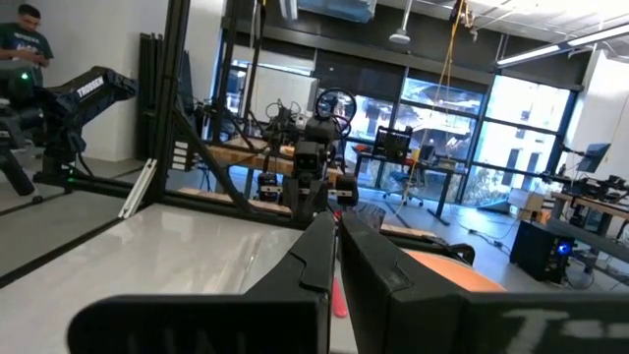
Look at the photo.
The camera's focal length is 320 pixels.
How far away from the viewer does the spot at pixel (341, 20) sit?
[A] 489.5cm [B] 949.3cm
[A]
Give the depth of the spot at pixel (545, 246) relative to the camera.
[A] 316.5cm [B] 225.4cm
[A]
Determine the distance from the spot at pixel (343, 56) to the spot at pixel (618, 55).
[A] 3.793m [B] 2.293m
[A]
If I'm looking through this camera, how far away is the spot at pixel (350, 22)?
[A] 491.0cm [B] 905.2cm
[A]
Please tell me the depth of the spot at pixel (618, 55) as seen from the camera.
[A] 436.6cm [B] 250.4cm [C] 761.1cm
[A]
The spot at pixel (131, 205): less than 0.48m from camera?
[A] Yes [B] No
[B]
